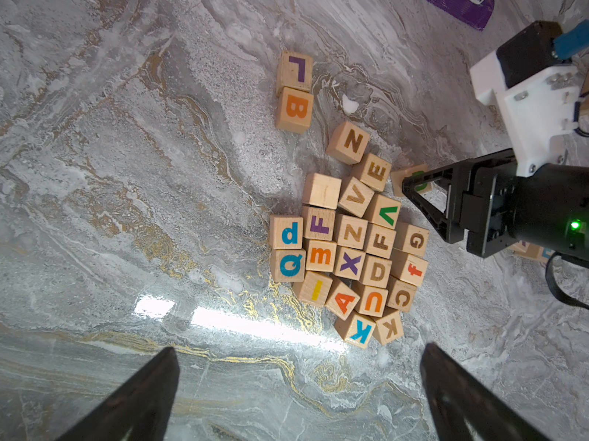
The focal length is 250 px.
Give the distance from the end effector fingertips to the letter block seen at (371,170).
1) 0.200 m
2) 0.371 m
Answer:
1
